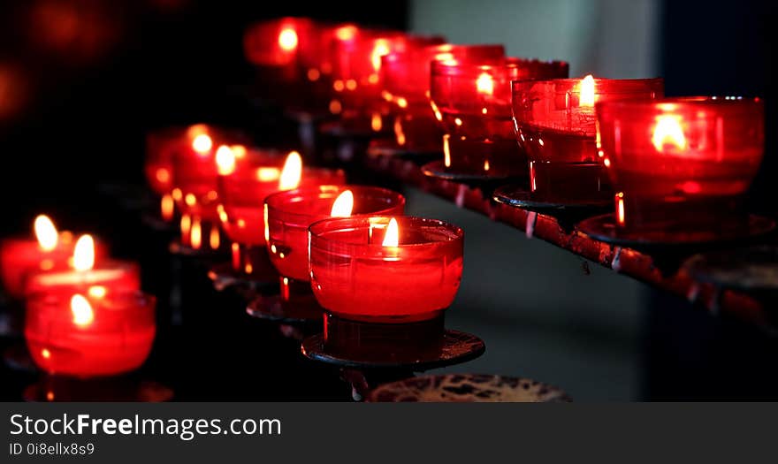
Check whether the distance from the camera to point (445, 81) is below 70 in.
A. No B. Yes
B.
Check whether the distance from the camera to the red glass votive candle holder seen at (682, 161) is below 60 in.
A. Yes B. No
A.
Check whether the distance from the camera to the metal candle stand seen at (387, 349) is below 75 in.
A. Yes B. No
A.
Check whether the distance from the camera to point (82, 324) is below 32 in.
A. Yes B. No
B.
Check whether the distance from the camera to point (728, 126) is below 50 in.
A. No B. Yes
B.
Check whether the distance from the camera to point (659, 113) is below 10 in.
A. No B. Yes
A.
